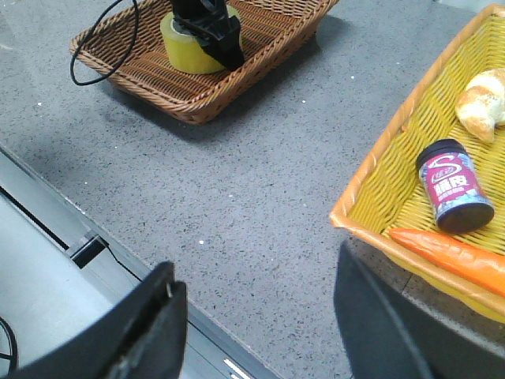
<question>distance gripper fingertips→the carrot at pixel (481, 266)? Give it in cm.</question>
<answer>Approx. 26.4 centimeters</answer>
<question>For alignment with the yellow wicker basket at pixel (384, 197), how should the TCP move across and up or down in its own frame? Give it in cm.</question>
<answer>Right: 12.1 centimeters, down: 7.2 centimeters</answer>
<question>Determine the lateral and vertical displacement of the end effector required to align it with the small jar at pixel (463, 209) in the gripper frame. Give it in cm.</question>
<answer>Right: 17.7 centimeters, down: 6.9 centimeters</answer>
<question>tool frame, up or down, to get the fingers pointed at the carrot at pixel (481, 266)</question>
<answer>Down</answer>
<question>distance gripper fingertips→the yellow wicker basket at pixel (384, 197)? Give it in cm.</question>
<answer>Approx. 27.6 centimeters</answer>
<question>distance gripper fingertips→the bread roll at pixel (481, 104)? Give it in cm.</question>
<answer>Approx. 40.4 centimeters</answer>
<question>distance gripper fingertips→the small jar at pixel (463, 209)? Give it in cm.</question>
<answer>Approx. 28.1 centimeters</answer>
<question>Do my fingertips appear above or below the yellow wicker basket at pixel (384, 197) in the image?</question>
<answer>Below</answer>
